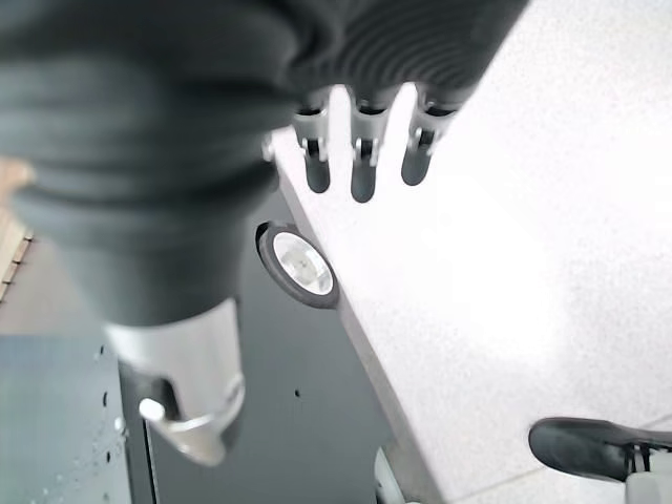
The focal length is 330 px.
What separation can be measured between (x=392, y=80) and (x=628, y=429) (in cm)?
49.9

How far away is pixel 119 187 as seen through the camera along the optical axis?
0.180ft

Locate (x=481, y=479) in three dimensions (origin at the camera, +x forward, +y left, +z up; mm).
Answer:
(465, -226, -296)

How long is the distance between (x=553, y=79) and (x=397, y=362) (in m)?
0.490

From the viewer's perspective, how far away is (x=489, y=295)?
496 millimetres

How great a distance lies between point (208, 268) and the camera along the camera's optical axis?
7.1cm

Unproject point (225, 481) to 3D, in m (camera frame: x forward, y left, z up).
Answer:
(0.265, 0.076, -0.170)

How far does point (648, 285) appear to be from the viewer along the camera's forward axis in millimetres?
395

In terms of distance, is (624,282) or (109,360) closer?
(109,360)

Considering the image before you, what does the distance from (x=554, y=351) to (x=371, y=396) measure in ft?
0.844

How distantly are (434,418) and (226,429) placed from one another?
49.3 centimetres

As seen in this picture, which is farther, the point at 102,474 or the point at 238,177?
the point at 102,474

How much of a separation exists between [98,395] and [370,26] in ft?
1.029

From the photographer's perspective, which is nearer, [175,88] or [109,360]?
[175,88]

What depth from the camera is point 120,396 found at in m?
0.247

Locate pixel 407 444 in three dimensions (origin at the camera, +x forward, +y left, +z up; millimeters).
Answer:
(526, -139, -280)

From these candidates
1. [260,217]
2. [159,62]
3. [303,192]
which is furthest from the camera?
[303,192]

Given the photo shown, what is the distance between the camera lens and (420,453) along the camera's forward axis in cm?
51.6

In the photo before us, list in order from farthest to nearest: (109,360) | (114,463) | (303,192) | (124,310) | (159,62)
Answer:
(303,192)
(109,360)
(114,463)
(124,310)
(159,62)

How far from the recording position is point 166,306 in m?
0.072

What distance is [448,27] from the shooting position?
2.79 inches

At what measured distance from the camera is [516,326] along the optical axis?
18.57 inches

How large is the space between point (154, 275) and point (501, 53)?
66.8cm
